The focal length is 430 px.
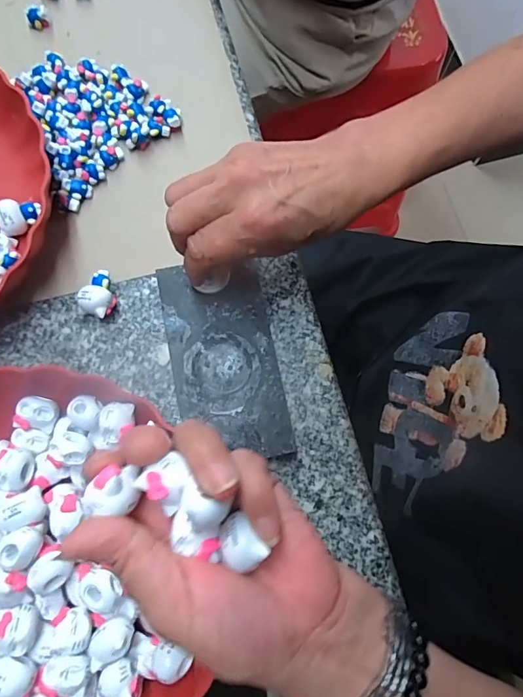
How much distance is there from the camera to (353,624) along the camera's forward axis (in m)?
0.195

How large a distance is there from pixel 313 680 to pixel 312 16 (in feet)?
2.111

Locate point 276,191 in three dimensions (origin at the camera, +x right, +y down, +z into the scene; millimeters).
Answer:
(8, -86, 235)

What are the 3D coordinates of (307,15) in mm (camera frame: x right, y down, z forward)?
(56, -406, 521)

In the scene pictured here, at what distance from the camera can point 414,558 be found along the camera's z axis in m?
0.304

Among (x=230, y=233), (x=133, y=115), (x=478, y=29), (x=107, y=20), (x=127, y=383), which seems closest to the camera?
(x=230, y=233)

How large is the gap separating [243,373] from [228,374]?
0.036ft

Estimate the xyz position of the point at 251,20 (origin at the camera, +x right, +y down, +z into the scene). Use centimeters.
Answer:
(-1.2, -40.9, 53.4)

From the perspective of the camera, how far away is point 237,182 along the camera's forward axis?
23.0cm

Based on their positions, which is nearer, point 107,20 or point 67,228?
point 67,228

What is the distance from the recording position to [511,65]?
276 mm

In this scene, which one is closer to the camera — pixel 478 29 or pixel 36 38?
pixel 36 38

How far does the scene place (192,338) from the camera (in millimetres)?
304

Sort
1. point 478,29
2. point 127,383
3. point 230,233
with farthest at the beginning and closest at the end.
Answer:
point 478,29, point 127,383, point 230,233

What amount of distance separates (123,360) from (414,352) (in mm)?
227

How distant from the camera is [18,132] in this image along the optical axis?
339 mm

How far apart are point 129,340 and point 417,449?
23.3 cm

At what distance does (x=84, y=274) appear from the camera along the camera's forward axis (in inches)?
13.63

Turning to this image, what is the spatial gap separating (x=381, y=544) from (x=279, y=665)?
136mm

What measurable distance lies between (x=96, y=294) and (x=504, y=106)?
0.302 meters

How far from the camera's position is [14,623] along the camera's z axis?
0.807 feet

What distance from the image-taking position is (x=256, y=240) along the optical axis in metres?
0.240
